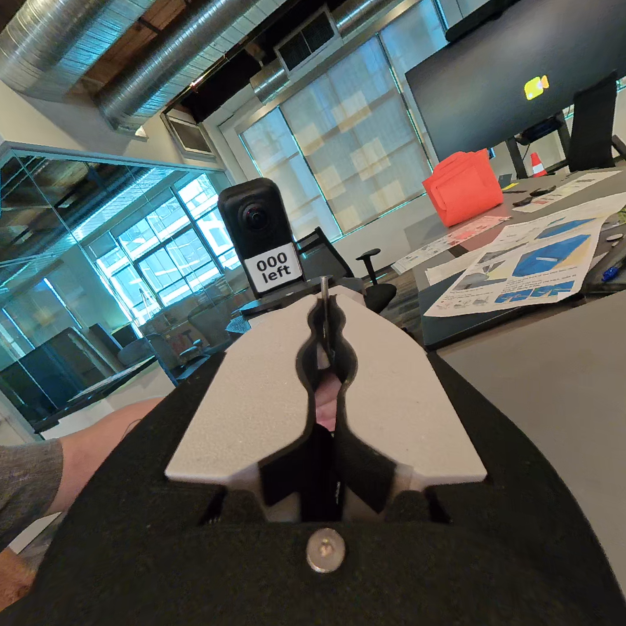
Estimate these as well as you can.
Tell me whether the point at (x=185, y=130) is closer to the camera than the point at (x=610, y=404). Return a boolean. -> false
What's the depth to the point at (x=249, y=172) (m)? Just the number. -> 4.93
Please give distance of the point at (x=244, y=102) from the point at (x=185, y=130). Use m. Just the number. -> 0.91
